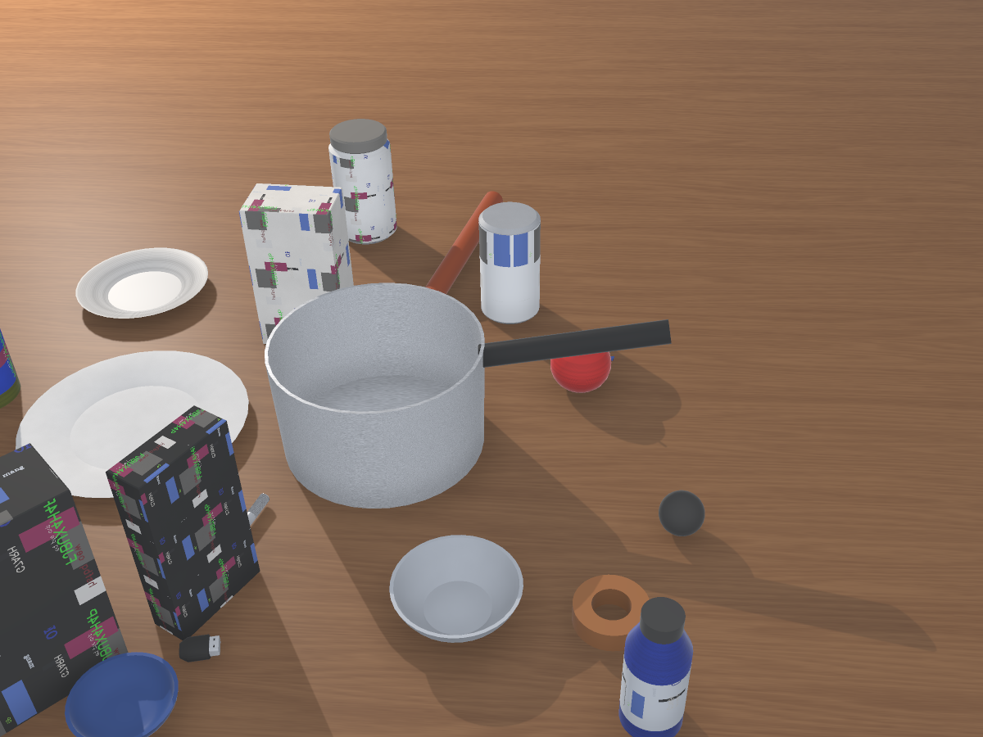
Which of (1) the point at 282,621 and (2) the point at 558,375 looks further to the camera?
(2) the point at 558,375

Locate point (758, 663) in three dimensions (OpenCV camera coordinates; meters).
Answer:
(0.207, 0.229, 0.832)

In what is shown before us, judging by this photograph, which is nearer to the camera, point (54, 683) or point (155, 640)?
point (54, 683)

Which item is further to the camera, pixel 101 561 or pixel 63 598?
pixel 101 561

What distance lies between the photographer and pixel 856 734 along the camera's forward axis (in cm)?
78.1

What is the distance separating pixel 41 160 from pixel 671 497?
108.5cm

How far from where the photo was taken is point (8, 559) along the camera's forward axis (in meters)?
0.72

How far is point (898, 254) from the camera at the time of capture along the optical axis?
1297 mm

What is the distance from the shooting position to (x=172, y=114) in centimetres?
165.2

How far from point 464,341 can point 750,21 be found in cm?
116.6

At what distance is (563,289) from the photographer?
49.18 inches

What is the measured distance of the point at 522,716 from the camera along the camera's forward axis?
2.620ft

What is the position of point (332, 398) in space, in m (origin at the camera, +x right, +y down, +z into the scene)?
(-0.161, 0.030, 1.092)

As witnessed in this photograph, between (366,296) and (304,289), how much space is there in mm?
95

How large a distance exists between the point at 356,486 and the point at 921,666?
0.49m

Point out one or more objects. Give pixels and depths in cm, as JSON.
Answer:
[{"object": "plate", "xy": [142, 282], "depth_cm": 126.9}, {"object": "can", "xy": [509, 262], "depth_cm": 114.1}]

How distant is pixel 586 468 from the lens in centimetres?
100.9

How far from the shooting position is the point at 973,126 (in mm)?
1569
